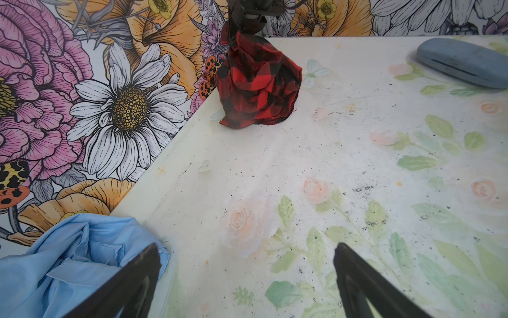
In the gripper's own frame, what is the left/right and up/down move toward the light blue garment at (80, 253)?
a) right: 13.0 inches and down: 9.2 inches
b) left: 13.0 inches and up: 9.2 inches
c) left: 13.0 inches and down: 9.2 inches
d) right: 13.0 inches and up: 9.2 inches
c
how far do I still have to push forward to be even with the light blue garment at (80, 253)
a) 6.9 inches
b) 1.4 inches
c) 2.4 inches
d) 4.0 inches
a
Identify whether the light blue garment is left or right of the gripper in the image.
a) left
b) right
a
